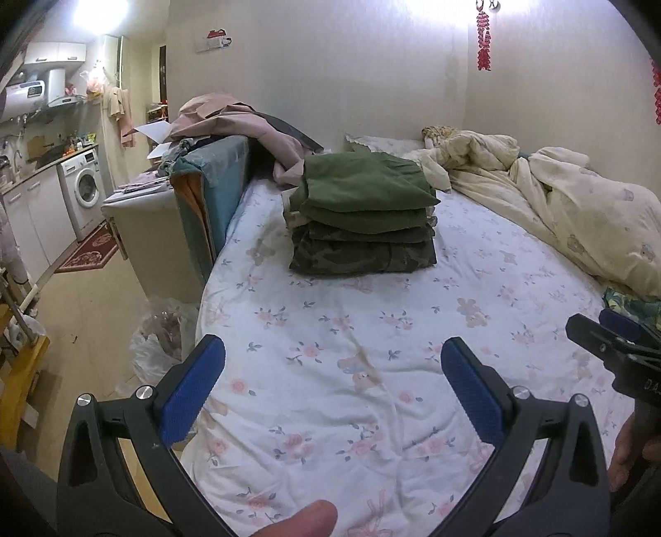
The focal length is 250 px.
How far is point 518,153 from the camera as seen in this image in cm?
82.0

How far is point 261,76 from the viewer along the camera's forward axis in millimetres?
1168

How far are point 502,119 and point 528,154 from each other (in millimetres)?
592

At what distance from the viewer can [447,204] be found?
0.79 m

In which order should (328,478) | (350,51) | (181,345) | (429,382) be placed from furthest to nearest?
(350,51) > (181,345) > (429,382) > (328,478)

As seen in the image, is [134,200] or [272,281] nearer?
[272,281]

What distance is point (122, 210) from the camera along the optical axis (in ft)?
1.82

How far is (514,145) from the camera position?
820mm

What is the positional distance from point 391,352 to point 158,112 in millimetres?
3758

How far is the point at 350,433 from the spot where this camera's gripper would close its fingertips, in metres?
0.18

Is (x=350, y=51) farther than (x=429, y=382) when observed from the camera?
Yes

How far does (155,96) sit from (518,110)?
13.169 feet

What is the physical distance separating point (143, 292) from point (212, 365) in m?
1.32

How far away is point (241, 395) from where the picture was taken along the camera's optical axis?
25.3 centimetres

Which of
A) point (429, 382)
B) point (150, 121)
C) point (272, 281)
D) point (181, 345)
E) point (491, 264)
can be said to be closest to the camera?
point (429, 382)

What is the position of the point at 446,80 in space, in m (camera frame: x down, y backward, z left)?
(-1.302, -1.314, -0.808)

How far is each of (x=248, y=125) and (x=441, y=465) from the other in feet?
3.37

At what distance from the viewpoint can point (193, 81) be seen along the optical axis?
1.07m

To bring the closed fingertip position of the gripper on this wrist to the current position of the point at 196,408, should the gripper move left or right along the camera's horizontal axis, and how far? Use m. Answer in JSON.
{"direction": "left", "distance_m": 0.052}

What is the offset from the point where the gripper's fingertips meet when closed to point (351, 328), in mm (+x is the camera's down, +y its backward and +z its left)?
(58, -233, -29)

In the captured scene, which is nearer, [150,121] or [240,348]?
[240,348]

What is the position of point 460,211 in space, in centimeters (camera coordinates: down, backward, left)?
(-17.2, -73.6, -41.5)

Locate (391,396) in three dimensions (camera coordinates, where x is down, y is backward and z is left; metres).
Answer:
(0.159, -0.271, -0.072)

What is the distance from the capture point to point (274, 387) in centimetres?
27.0

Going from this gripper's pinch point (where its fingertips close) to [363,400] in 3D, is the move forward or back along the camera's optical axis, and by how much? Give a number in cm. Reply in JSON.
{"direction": "forward", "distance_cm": 13.7}

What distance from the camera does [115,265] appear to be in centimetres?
122.8

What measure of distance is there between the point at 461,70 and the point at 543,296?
1765 millimetres
